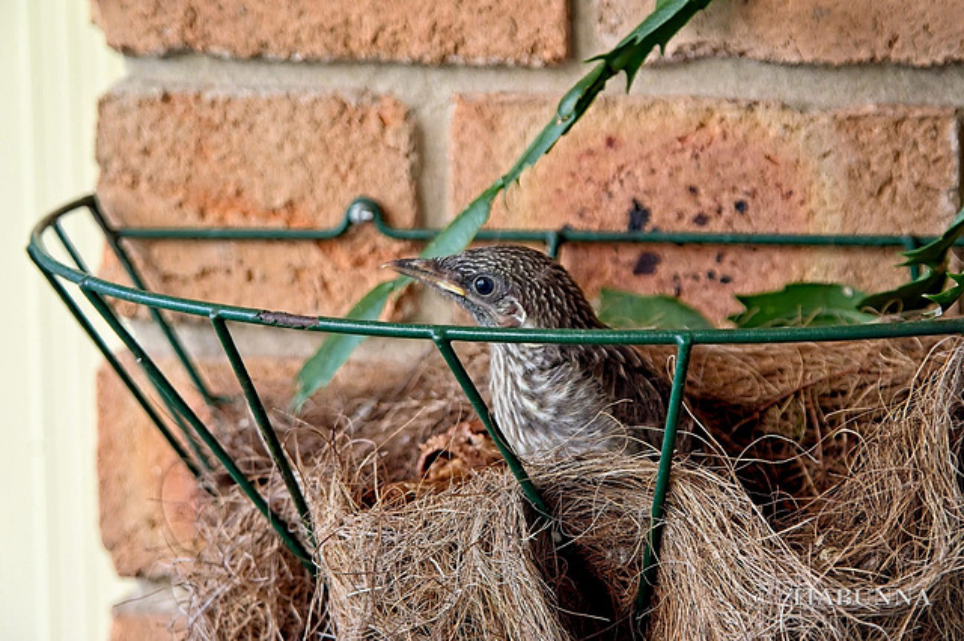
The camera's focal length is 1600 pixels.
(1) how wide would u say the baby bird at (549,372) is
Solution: About 2.2 inches.
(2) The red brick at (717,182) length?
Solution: About 8.7 inches.
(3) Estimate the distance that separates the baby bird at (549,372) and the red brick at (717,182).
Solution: About 4.8 inches.
